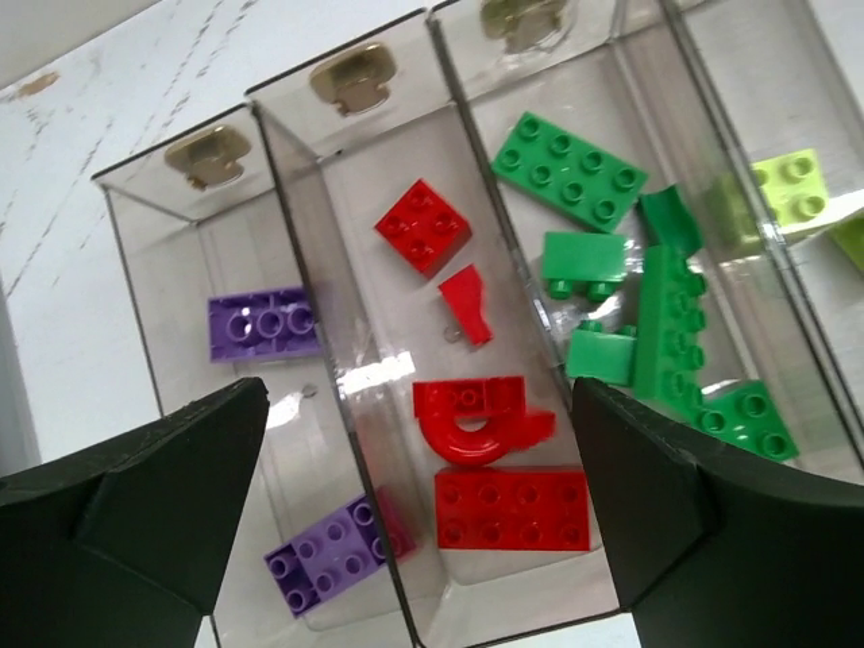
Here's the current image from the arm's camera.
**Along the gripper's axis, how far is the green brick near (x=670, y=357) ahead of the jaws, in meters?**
Approx. 0.034 m.

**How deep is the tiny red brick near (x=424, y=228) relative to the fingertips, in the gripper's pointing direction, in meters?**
Something like 0.102 m.

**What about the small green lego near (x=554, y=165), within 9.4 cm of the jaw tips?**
No

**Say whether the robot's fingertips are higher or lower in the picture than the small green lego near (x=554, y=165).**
The robot's fingertips are lower in the picture.

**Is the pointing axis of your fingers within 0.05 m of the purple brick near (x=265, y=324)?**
No

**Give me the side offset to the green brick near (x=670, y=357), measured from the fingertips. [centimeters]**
Roughly 9.3 cm right.

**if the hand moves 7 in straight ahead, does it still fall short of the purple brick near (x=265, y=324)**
No

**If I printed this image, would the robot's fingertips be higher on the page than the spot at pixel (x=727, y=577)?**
Yes.

